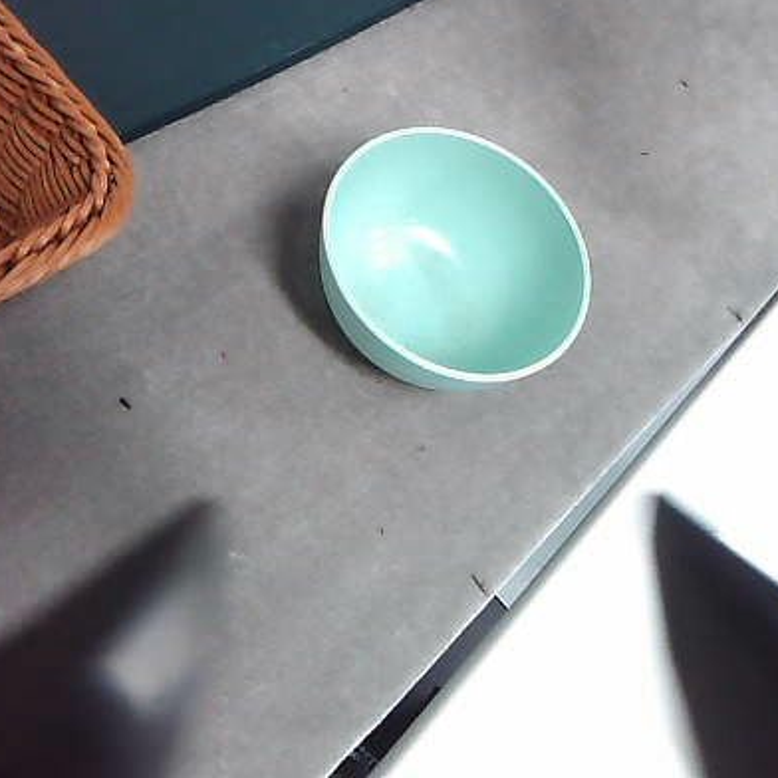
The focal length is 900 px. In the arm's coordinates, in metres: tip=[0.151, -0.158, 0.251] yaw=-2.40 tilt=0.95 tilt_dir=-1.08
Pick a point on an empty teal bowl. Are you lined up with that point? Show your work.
Empty teal bowl: pixel (453, 259)
Where the gripper would land if lowered straight down: (222, 727)
Offset right in the picture ~ 0.084 m
Offset up in the picture ~ 0.206 m
Picture right, in the arm's axes = (cos(yaw), sin(yaw)) = (cos(-2.40), sin(-2.40)) = (-0.737, -0.675)
Picture up, in the arm's axes = (-sin(yaw), cos(yaw)) = (0.675, -0.737)
Move = offset right * picture right + offset up * picture up = 0.084 * (-0.737, -0.675) + 0.206 * (0.675, -0.737) = (0.077, -0.209) m
Goal = tip + move = (0.151, -0.158) + (0.077, -0.209) = (0.228, -0.367) m
Distance to move = sqrt(0.077**2 + (-0.209)**2) = 0.223 m
Lined up (within 0.02 m)? 0.223 >= 0.02, so no
